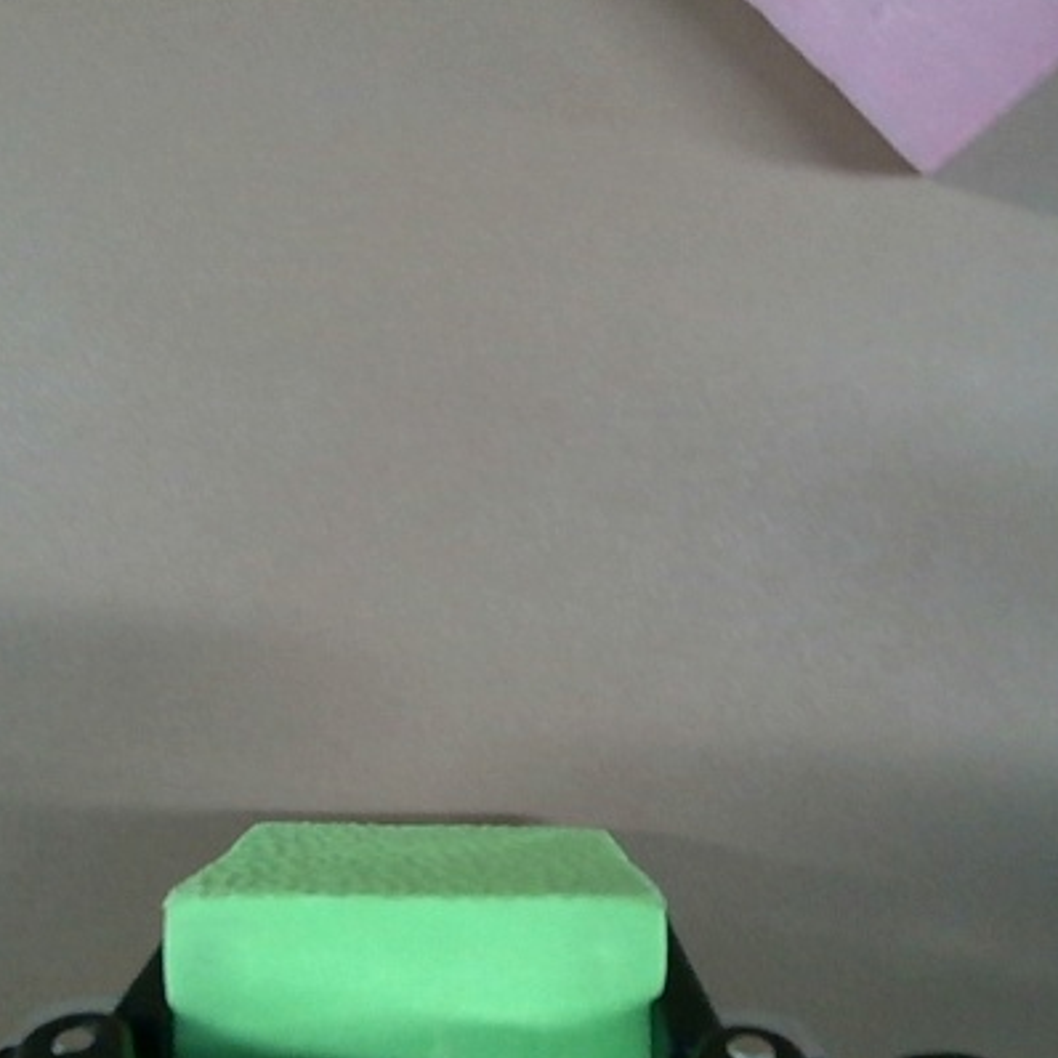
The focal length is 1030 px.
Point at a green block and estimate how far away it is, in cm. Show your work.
Pixel: (413, 1003)
Edges: (176, 1019), (649, 1019)
Apparent size = 649 - 176 = 473 px
Actual size ≈ 5.5 cm
Distance from the camera = focal length × actual size / apparent size = 1030 × 5.5 / 473 = 12.0 cm
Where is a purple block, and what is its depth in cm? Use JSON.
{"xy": [931, 33], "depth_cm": 18.1}
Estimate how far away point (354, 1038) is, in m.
0.118
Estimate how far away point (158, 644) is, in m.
0.194
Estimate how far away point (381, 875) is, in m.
0.134
